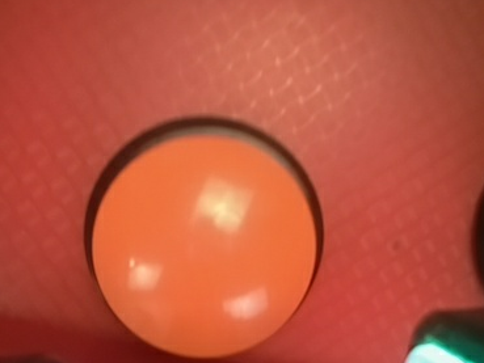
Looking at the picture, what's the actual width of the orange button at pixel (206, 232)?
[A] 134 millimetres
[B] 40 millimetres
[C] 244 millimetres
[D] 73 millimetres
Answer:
[D] 73 millimetres
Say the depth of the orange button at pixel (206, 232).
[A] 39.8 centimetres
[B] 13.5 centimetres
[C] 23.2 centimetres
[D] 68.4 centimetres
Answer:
[B] 13.5 centimetres
